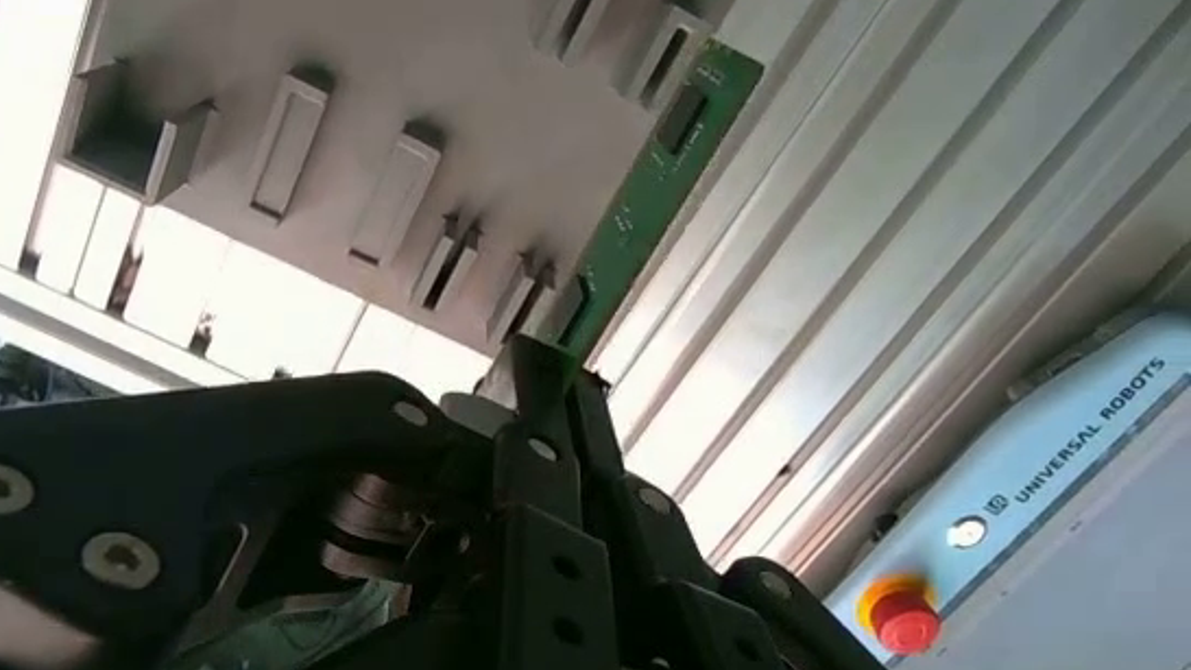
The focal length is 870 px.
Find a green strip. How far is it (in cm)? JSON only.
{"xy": [690, 134], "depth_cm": 16.1}
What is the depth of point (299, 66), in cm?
32.8
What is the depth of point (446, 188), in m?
0.351
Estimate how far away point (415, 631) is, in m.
0.087
